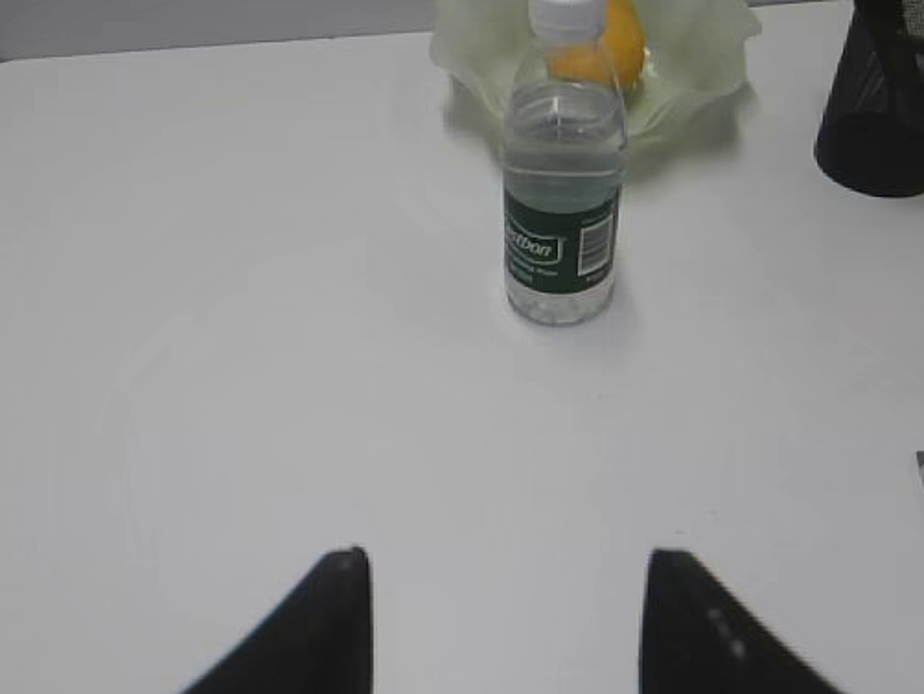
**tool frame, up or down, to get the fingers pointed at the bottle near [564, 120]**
up

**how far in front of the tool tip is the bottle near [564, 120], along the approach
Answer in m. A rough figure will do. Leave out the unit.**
0.31

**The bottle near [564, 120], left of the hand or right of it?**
right

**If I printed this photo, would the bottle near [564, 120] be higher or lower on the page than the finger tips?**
higher

